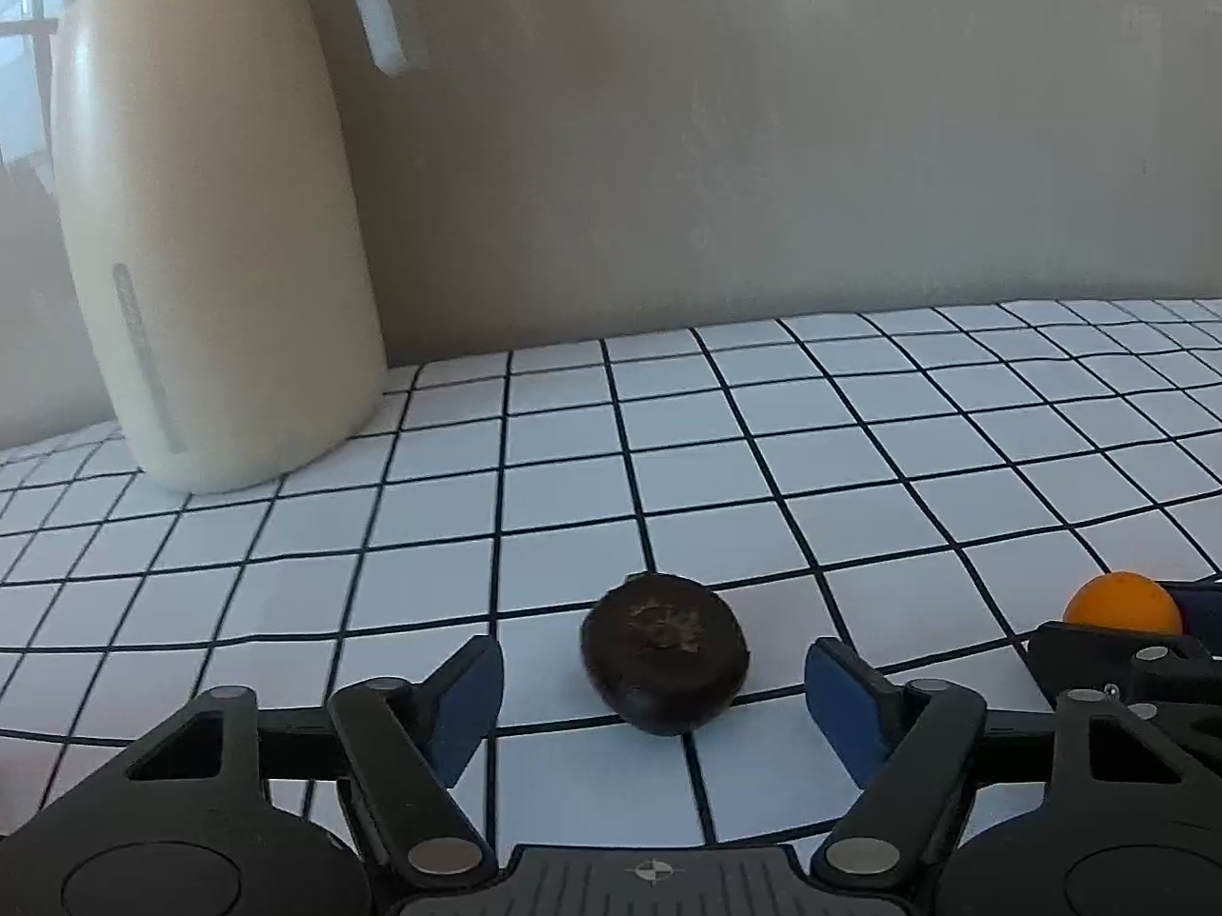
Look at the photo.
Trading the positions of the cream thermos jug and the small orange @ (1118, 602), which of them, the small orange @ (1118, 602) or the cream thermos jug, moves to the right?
the cream thermos jug
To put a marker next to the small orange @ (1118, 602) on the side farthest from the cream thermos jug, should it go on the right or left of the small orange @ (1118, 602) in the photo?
right
